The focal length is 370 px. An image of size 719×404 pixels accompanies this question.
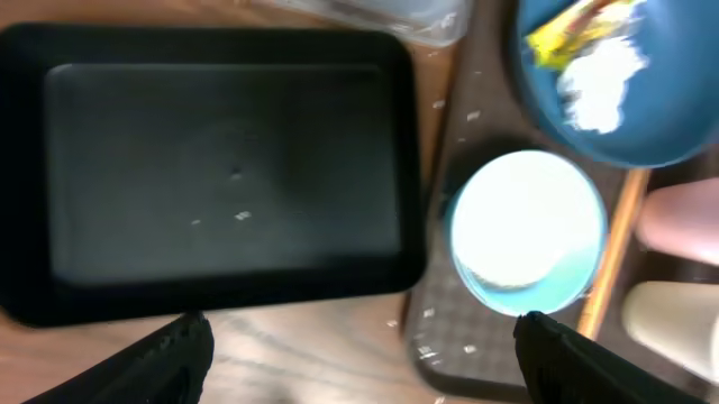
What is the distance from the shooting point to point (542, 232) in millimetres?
299

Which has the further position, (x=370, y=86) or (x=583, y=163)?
(x=583, y=163)

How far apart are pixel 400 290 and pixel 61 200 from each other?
0.250m

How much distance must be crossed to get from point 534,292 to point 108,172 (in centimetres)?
33.4

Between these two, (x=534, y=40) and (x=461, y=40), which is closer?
(x=534, y=40)

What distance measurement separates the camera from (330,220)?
0.287 metres

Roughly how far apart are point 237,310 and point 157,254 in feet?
0.234

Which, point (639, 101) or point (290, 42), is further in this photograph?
point (639, 101)

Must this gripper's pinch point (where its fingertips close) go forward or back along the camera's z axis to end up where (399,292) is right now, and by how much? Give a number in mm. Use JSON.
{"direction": "forward", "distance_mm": 169}

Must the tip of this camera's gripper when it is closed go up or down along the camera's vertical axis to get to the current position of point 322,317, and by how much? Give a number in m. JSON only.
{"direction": "down", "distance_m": 0.056}

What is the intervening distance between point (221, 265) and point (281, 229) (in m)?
0.051

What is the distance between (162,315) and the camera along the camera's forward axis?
249mm

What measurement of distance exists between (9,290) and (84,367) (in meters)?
0.073

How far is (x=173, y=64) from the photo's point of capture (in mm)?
269

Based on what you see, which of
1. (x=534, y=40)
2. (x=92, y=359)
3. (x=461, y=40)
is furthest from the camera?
(x=461, y=40)

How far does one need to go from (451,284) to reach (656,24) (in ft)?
0.997

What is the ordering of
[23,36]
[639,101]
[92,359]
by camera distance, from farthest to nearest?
[639,101] > [92,359] > [23,36]

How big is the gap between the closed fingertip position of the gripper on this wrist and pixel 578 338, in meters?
0.050

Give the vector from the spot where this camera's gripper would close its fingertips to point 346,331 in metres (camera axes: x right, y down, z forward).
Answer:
(-0.011, 0.069, 0.195)

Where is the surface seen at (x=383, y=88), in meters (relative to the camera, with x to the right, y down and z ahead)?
(0.018, -0.093, 0.297)

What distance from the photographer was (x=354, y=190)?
0.955 ft

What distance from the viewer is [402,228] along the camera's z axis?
293mm

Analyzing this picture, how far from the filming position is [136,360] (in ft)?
0.232

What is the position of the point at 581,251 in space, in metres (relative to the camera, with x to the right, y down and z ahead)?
(0.170, 0.038, 0.281)

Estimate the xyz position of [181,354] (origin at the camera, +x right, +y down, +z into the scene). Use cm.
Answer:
(-4.3, 3.6, 8.5)

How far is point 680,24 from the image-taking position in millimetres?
321

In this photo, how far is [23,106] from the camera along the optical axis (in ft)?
0.805
